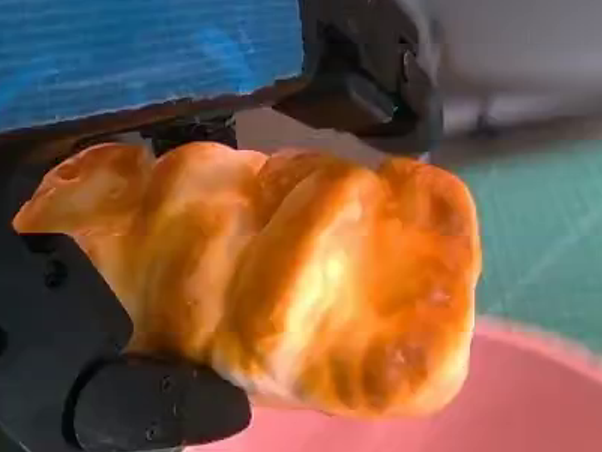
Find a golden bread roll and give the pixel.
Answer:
[296,278]

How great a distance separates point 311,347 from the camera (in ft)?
0.333

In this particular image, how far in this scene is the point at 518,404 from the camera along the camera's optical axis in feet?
0.769

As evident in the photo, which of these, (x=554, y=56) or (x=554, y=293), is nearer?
(x=554, y=293)

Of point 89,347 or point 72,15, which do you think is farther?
point 89,347

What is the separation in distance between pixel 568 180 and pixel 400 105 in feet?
1.120

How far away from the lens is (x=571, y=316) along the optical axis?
0.338 meters

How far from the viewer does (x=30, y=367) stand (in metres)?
0.079

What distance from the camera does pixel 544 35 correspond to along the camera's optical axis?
0.907m

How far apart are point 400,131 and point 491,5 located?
0.879m

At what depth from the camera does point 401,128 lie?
125 millimetres

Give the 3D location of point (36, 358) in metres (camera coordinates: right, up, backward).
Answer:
(-0.036, -0.018, -0.080)

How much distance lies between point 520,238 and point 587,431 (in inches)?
7.60

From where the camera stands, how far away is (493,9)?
0.903 metres

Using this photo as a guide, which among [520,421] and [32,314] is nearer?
[32,314]

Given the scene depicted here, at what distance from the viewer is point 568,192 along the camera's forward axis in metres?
0.408

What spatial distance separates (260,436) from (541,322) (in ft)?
0.609

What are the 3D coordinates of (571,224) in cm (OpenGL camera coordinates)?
(17.7, 0.1, -38.6)
